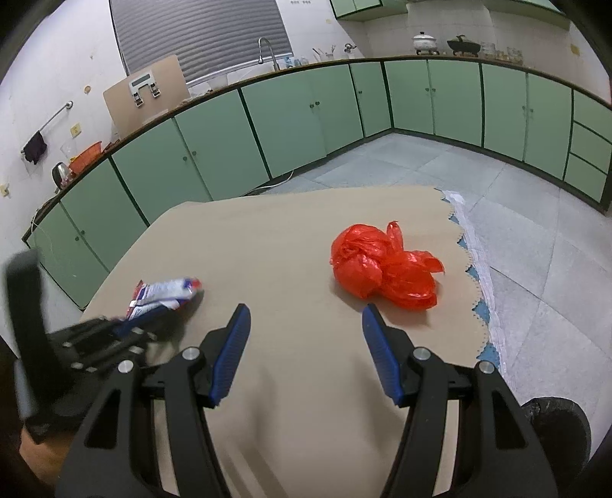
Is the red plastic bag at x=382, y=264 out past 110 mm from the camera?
Yes

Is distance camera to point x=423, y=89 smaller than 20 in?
No

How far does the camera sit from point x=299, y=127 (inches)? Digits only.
57.5

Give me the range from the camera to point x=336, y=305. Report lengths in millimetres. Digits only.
182

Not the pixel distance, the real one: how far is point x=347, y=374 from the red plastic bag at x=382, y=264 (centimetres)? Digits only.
8.0

